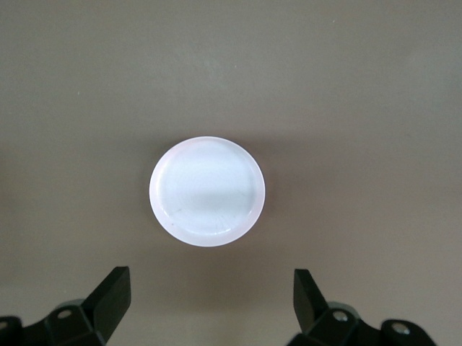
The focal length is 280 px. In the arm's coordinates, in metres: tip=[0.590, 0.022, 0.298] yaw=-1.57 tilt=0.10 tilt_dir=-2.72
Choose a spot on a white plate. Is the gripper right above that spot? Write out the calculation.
White plate: pixel (207, 184)
Spot straight below the gripper: (216, 172)
Error right in the picture ≈ -0.015 m
Error up in the picture ≈ -0.019 m
Picture right, in the arm's axes = (cos(yaw), sin(yaw)) = (cos(-1.57), sin(-1.57)) = (0.001, -1.000)
Picture up, in the arm's axes = (-sin(yaw), cos(yaw)) = (1.000, 0.001)
Move = error right × picture right + error up × picture up = -0.015 × (0.001, -1.000) + (-0.019) × (1.000, 0.001) = (-0.019, 0.015) m
New position = tip + move = (0.590, 0.022) + (-0.019, 0.015) = (0.571, 0.037) m
Length of the move = √((-0.019)² + 0.015²) = 0.024 m
Lined up (within 0.02 m)? 0.024 ≥ 0.02, so no
